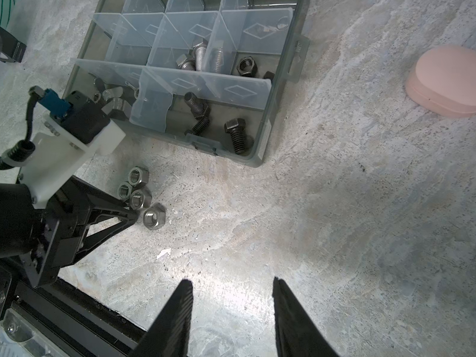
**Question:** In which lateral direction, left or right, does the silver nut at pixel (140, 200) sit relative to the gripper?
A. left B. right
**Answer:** A.

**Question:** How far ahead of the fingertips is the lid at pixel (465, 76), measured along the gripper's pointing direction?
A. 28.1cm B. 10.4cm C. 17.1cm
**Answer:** B.

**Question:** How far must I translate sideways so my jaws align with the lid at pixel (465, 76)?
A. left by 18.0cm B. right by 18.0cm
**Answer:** B.

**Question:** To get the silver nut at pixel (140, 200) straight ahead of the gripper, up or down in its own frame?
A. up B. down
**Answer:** B.

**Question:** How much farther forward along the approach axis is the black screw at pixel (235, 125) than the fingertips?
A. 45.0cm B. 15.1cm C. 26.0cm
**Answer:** B.

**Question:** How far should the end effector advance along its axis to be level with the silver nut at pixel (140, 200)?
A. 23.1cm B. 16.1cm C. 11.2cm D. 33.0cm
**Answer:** B.

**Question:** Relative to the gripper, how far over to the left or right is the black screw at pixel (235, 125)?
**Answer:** Right by 0.8cm

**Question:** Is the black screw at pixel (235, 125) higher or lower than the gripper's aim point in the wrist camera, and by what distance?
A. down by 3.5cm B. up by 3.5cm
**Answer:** B.

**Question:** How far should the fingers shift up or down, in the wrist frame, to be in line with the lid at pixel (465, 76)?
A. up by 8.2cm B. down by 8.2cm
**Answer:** A.

